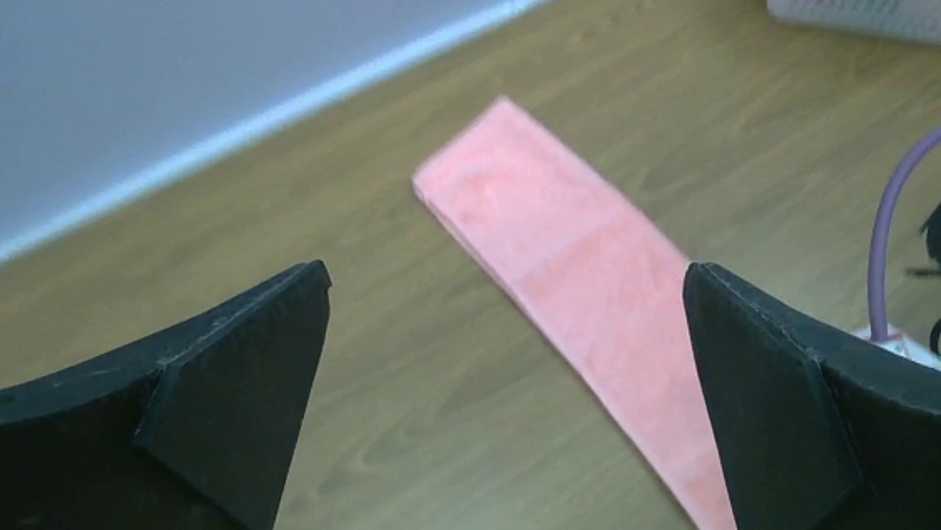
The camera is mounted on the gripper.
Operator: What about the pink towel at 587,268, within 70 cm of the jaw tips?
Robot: yes
